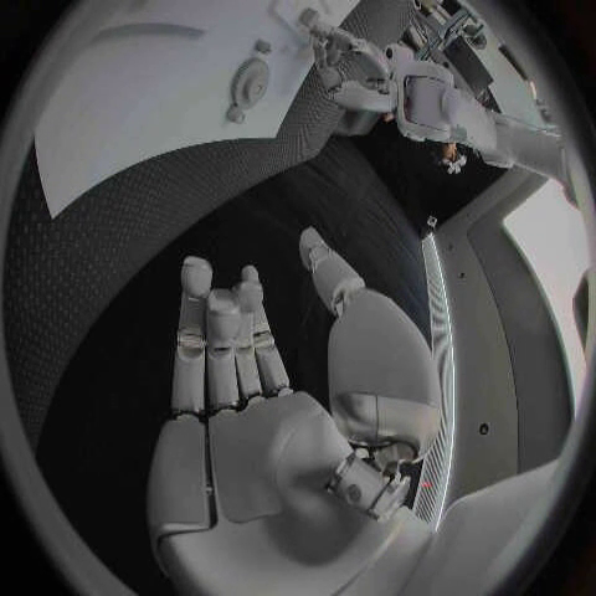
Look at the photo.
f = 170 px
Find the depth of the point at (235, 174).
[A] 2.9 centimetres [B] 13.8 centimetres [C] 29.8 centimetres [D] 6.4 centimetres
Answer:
[C]
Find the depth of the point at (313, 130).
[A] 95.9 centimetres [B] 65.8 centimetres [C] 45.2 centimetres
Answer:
[C]
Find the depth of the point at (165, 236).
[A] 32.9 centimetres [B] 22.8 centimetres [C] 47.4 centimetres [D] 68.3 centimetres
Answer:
[B]
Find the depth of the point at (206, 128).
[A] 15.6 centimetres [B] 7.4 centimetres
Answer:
[A]
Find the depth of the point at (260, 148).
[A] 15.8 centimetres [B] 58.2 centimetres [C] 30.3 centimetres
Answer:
[C]
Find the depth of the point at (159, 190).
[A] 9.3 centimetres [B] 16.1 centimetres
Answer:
[B]
